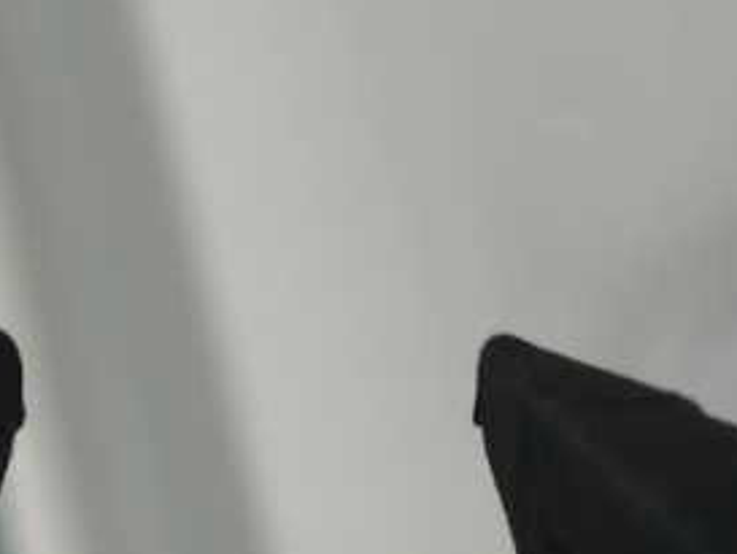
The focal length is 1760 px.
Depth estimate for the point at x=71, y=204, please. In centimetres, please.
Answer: It's about 28.6 centimetres away.
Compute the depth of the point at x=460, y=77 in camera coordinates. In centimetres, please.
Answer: Maybe 30.9 centimetres.
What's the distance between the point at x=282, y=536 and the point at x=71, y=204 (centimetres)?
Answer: Around 6.4 centimetres, point to point.
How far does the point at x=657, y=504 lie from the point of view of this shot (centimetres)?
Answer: Roughly 11.1 centimetres.
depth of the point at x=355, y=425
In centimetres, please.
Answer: About 29.2 centimetres.
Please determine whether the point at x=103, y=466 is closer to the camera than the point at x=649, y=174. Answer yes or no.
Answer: yes
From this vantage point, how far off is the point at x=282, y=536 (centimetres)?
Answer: Close to 28.6 centimetres.
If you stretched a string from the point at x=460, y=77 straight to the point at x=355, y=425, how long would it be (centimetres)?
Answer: That's roughly 6.5 centimetres.
